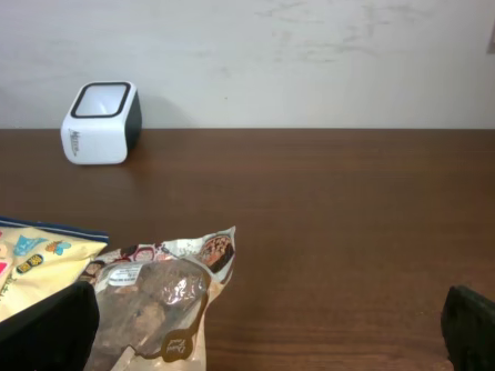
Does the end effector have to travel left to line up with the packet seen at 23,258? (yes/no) Yes.
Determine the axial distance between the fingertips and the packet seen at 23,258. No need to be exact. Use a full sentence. Looking down the gripper's axis, the fingertips are behind the packet seen at 23,258 by 17 centimeters.
